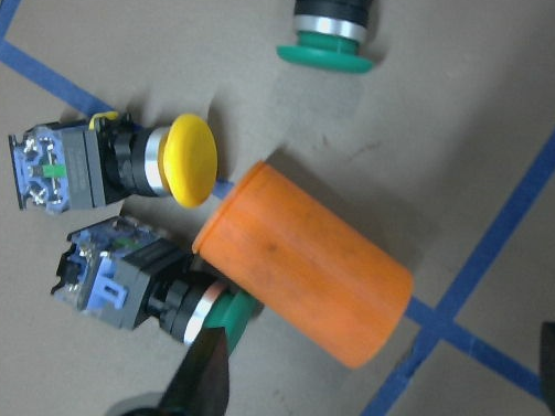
L/R of the loose orange cylinder at 305,267 w.r.t. gripper: left
distance from camera to the loose orange cylinder at 305,267 (centimetres): 19.2
Image vertical correction to aim the fingers at the loose orange cylinder at 305,267: up
